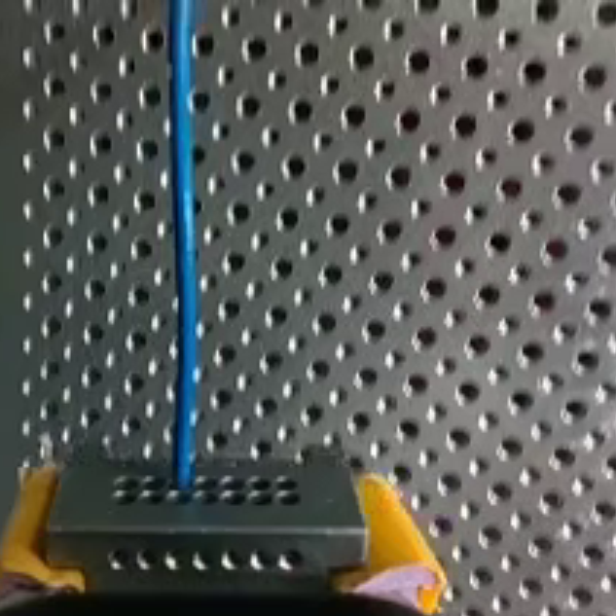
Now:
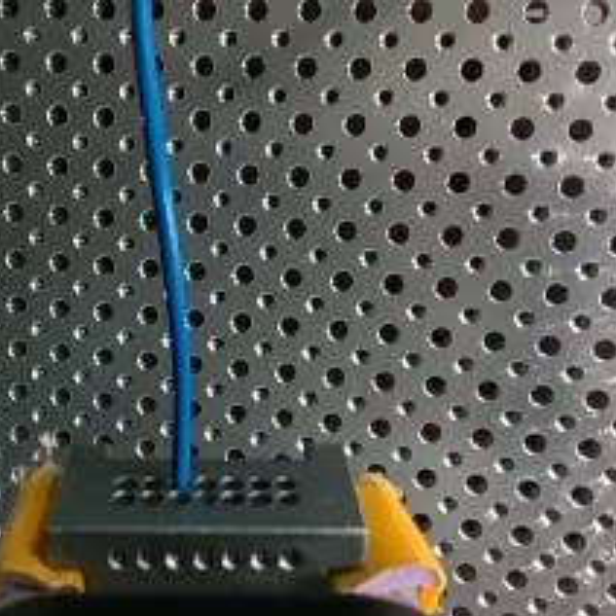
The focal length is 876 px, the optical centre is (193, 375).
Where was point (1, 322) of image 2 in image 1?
[37, 162]
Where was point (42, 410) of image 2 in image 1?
[77, 259]
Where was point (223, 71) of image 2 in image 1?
out of view
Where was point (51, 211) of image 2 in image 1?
[95, 39]
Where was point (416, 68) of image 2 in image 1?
out of view
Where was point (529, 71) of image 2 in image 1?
out of view
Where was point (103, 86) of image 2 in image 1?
out of view
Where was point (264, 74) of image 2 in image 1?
out of view
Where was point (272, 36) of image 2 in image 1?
out of view
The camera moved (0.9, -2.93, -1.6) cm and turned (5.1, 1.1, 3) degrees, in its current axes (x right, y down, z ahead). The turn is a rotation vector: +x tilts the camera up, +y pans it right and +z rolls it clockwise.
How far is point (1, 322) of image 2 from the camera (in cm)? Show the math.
Same point in image 1: (37, 162)
Lens distortion: small
Corrected for the turn = (37, 162) rotated by (-5.1, -1.1, -3) degrees = (14, 251)
Shift in y = 251 - 322 = -71 px
Pixels from centre = 251 - 375 = -124 px
Depth = (focal length * move down - pixels from centre * move ahead) / shift = (876 * (-2.93) - (-124) * (-1.6)) / (-71) = (-2566.68 - 198.4) / (-71) = -2765.08 / (-71) = 38.9 cm
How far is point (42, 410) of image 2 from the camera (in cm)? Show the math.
Same point in image 1: (77, 259)
Lens distortion: small
Corrected for the turn = (77, 259) rotated by (-5.1, -1.1, -3) degrees = (57, 344)
Shift in y = 344 - 410 = -66 px
Pixels from centre = 344 - 375 = -31 px
Depth = (focal length * move down - pixels from centre * move ahead) / shift = (876 * (-2.93) - (-31) * (-1.6)) / (-66) = (-2566.68 - 49.6) / (-66) = -2616.28 / (-66) = 39.6 cm
